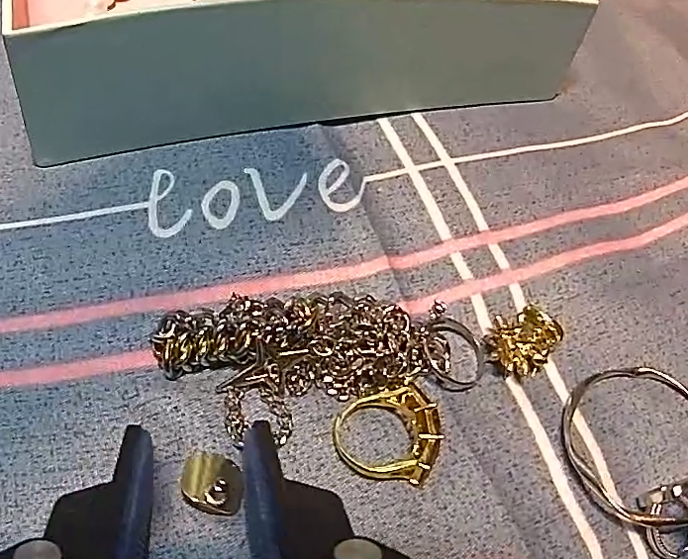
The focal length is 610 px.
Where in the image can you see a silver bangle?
(645, 446)

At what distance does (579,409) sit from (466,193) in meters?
0.074

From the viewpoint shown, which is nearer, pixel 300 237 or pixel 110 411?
pixel 110 411

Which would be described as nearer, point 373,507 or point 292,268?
point 373,507

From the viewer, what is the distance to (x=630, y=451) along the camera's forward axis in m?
0.144

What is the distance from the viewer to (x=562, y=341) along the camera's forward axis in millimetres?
163

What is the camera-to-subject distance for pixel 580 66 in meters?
0.245

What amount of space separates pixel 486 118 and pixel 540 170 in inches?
1.12

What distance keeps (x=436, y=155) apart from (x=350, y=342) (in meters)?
0.079

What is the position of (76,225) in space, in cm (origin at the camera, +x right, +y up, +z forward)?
(-7.1, 1.5, 15.0)

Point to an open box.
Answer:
(281, 71)

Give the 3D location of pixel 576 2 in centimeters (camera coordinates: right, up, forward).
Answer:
(8.8, 9.6, 19.1)

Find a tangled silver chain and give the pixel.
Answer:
(300, 347)

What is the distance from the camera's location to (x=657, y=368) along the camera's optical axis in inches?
6.36

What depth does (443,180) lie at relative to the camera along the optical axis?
18.9cm

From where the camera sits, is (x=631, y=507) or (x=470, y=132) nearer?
(x=631, y=507)

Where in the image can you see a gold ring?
(388, 427)

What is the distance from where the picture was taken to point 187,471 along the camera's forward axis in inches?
4.63

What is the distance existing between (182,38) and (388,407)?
10.7 cm

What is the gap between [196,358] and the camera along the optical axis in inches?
5.24

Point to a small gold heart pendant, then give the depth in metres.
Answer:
[211, 484], 0.117 metres

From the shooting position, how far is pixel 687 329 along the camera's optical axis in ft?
0.559
